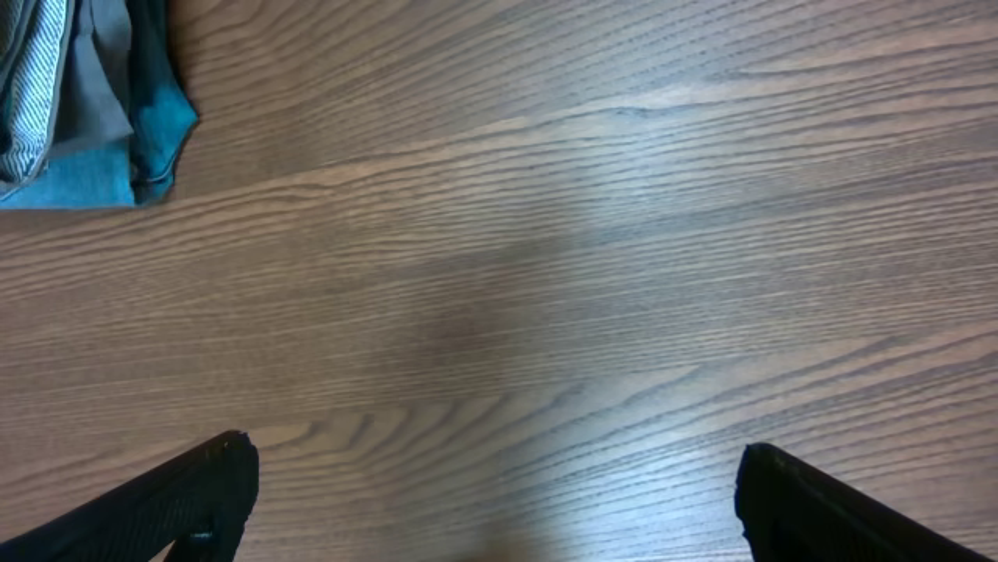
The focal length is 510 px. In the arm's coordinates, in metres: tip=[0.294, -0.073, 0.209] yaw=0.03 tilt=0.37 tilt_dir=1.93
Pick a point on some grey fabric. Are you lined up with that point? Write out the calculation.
Grey fabric: pixel (91, 125)
Where the gripper would land: (542, 299)
Error right in the picture ≈ -0.231 m
Error up in the picture ≈ 0.095 m
Picture right, in the arm's axes = (cos(yaw), sin(yaw)) = (cos(0.03), sin(0.03)) = (1.000, 0.030)
Picture up, in the arm's axes = (-sin(yaw), cos(yaw)) = (-0.030, 1.000)
Move = error right × picture right + error up × picture up = -0.231 × (1.000, 0.030) + 0.095 × (-0.030, 1.000) = (-0.234, 0.088) m
Target = tip + move = (0.294, -0.073) + (-0.234, 0.088) = (0.060, 0.015) m
Distance to move = √((-0.234)² + 0.088²) = 0.250 m
Lined up (within 0.02 m)? 0.250 ≥ 0.02, so no
